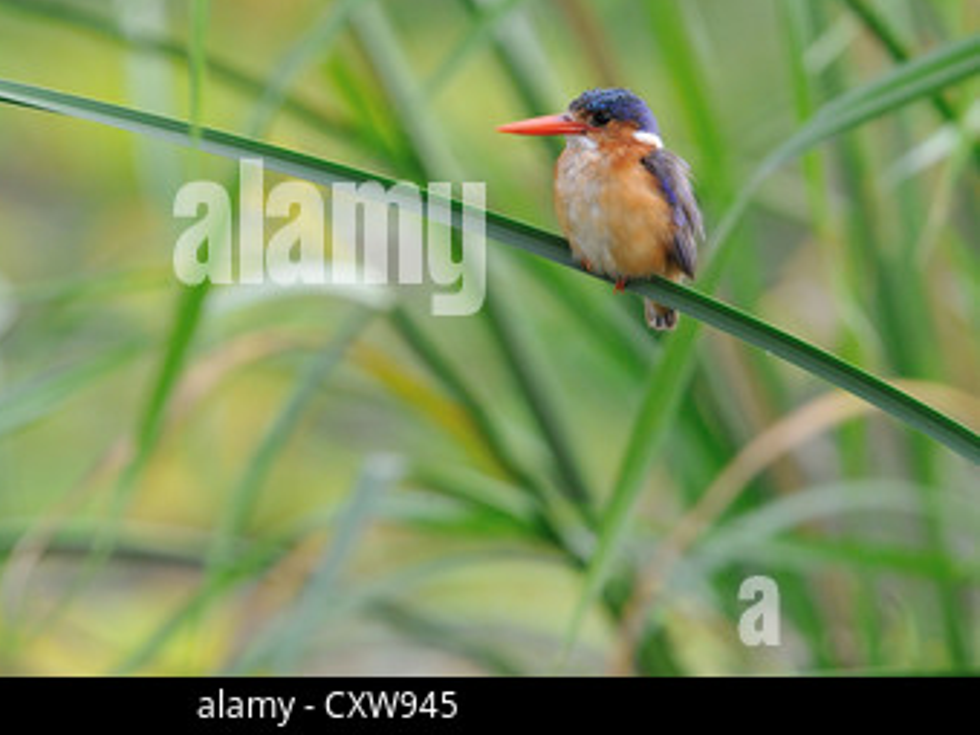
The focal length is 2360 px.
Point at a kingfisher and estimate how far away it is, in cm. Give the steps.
Position in the image: (622, 192)
Edge pixels: (579, 96), (675, 325)
Apparent size = sqrt((675 - 579)^2 + (325 - 96)^2) = 248 px
Real size ≈ 9.0 cm
Depth = focal length * real size / apparent size = 2360 * 9.0 / 248 = 85.6 cm
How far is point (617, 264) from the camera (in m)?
0.814
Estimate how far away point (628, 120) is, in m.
0.869
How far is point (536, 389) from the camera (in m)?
1.160
